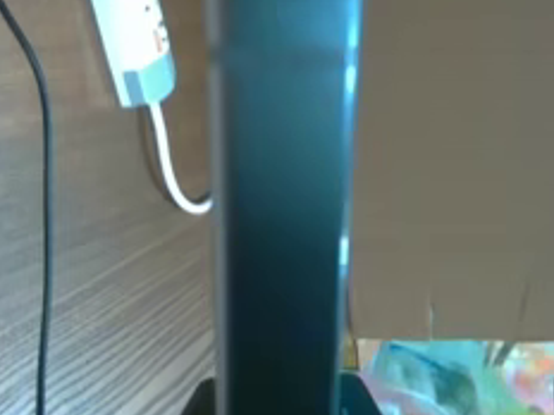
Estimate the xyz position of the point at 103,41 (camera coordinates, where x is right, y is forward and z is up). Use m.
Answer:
(-0.132, 0.582, 0.127)

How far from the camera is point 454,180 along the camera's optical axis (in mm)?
955

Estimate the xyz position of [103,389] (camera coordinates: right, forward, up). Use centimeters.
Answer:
(-12.7, 58.2, -13.3)

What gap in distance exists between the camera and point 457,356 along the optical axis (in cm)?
253.2

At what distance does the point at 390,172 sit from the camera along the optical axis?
0.985 meters

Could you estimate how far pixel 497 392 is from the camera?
2516 millimetres

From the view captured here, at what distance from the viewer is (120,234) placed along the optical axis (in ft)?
1.971

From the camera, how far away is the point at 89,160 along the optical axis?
0.568 meters

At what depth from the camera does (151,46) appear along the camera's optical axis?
0.600 m

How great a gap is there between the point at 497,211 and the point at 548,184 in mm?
68

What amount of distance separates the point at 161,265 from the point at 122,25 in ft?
0.665

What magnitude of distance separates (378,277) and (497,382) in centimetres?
163.9

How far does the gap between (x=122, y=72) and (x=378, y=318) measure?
1.947 feet

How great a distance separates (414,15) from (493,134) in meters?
0.171

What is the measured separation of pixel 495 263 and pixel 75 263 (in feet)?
1.929

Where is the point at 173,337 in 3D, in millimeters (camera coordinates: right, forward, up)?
(-88, 667, -109)

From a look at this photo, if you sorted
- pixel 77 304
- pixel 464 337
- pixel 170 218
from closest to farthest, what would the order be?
pixel 77 304 < pixel 170 218 < pixel 464 337

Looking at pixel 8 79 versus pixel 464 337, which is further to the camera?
pixel 464 337

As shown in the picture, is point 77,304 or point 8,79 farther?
point 77,304

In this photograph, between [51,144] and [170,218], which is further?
[170,218]

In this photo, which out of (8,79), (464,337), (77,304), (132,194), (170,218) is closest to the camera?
(8,79)

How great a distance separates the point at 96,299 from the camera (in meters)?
0.576

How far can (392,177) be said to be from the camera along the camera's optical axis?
986 mm
